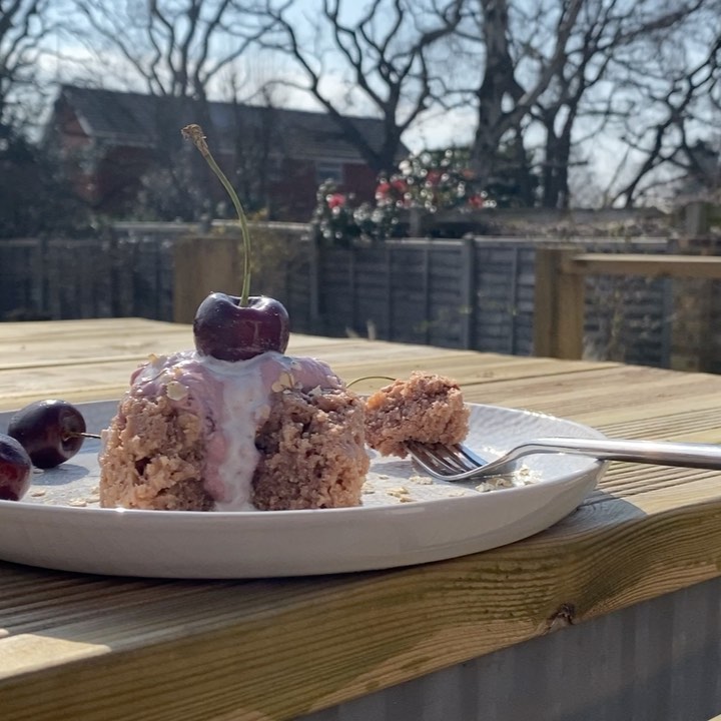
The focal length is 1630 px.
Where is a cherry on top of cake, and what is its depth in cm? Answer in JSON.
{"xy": [241, 310], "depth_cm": 46.3}
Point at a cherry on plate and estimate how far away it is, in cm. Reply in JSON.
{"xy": [48, 432], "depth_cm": 50.8}
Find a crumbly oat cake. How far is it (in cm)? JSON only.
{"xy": [235, 437], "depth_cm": 45.6}
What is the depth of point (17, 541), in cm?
43.9
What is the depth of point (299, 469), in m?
0.454
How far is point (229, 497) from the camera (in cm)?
45.6
